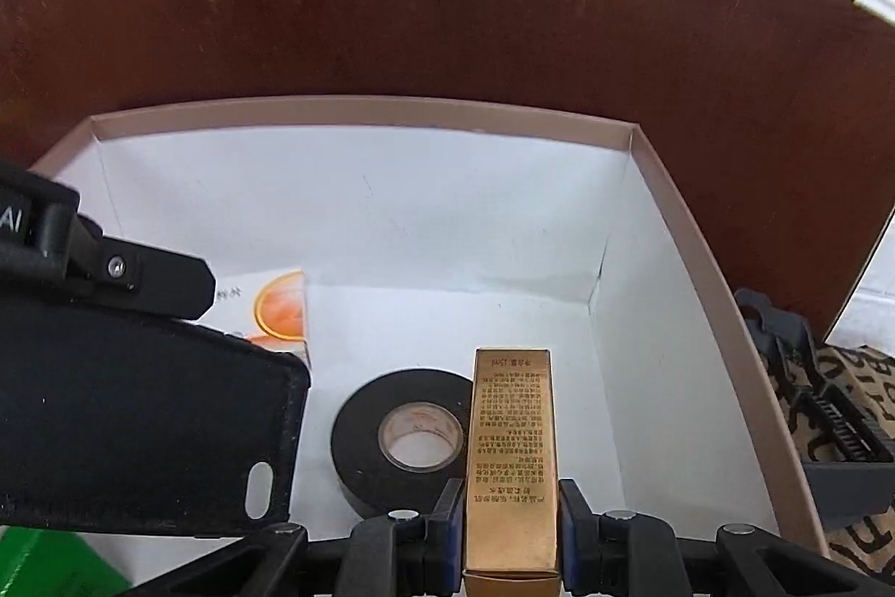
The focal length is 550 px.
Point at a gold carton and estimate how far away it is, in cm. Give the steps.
Position in the image: (512, 465)
Endpoints: (466, 488), (558, 488)
Apparent size = 558 - 466 = 92 px
Physical size ≈ 2.1 cm
Depth = focal length * physical size / apparent size = 550 * 2.1 / 92 = 12.6 cm
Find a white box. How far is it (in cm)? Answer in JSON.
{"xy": [689, 239], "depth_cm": 18.6}
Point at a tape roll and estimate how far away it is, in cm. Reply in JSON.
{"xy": [401, 439], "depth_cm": 22.5}
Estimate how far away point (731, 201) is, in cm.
28.4
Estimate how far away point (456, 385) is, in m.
0.246
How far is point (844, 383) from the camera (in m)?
0.314
